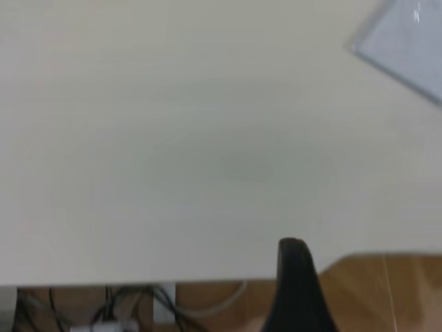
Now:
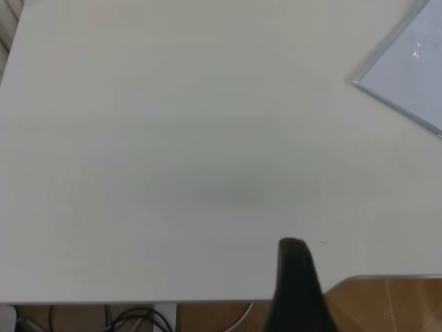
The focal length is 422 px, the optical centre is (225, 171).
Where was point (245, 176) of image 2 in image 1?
[240, 151]
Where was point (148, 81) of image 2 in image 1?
[136, 54]
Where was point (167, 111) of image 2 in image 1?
[157, 85]
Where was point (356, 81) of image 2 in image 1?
[355, 47]
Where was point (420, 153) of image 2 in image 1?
[420, 123]
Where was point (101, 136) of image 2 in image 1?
[89, 113]
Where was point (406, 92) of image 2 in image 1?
[406, 59]
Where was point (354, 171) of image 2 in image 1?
[352, 143]
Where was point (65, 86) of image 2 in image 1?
[49, 61]
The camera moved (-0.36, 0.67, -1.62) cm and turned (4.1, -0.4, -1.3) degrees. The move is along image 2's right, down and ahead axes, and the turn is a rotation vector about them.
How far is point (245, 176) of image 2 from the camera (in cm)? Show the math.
In image 1: (240, 151)
Lens distortion: small
Corrected for the turn = (240, 151) rotated by (-4.1, 0.4, 1.3) degrees = (243, 182)
Disparity in y = 182 − 176 = 6 px, too small to triangulate
Estimated depth ≈ 50.3 cm
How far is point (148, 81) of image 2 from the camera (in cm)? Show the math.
In image 1: (136, 54)
Lens distortion: small
Corrected for the turn = (136, 54) rotated by (-4.1, 0.4, 1.3) degrees = (143, 84)
Disparity in x = 143 − 148 = -5 px, too small to triangulate
Estimated depth ≈ 56.6 cm
